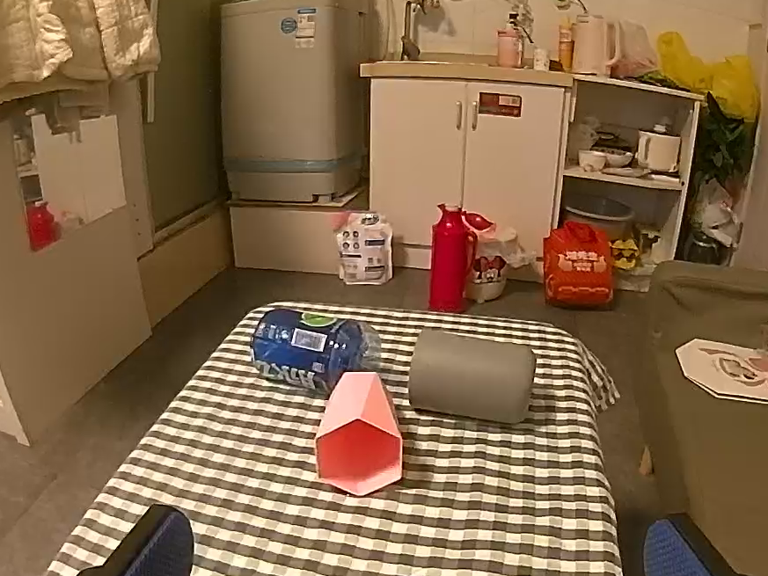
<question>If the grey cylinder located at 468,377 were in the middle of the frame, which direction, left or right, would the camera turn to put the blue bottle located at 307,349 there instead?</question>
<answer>left</answer>
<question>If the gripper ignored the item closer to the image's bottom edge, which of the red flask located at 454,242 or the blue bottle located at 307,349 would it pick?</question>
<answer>the red flask</answer>
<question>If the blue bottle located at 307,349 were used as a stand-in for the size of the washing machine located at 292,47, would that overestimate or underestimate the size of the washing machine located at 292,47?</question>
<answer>underestimate</answer>
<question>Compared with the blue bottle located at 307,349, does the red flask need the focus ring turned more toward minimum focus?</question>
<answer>no</answer>
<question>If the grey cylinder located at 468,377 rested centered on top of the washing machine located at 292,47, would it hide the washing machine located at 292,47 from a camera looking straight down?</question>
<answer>no</answer>
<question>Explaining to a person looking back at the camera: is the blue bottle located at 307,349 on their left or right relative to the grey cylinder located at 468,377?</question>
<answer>right</answer>
